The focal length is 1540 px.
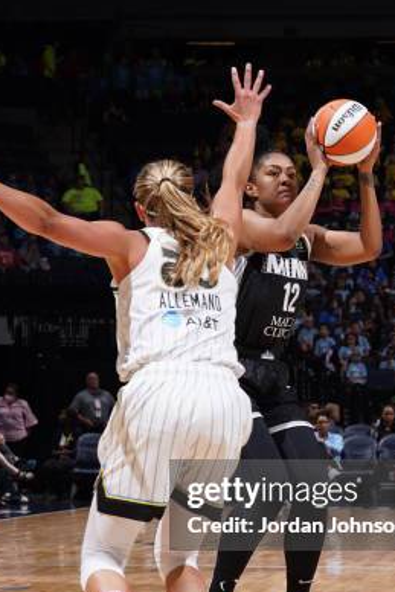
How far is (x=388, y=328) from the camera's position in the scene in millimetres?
22770

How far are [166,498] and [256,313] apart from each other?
73.8 inches

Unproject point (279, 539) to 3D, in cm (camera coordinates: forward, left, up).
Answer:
(1402, -75, -222)

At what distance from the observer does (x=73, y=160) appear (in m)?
30.3

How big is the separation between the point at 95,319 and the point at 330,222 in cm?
538

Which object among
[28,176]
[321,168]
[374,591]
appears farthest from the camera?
[28,176]

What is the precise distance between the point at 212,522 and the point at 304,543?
1.37 m

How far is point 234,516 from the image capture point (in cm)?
693

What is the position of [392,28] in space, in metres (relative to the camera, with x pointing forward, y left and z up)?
(32.74, -4.13, 5.66)

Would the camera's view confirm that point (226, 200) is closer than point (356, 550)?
Yes

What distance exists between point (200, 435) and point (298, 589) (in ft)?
6.72

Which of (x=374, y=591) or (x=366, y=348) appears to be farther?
(x=366, y=348)

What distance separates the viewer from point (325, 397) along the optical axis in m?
20.7

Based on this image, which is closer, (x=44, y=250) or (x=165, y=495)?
(x=165, y=495)

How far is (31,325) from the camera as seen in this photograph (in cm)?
2294

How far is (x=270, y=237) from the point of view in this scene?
232 inches

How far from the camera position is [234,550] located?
670cm

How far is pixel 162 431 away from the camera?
4864 millimetres

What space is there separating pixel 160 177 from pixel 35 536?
8.92m

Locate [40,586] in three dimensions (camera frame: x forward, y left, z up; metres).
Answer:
(9.42, 0.96, -1.78)

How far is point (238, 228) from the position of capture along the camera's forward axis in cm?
533

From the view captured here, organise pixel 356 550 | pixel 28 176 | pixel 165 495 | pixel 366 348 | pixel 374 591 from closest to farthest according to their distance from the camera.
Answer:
pixel 165 495, pixel 374 591, pixel 356 550, pixel 366 348, pixel 28 176

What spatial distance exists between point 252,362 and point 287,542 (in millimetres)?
795
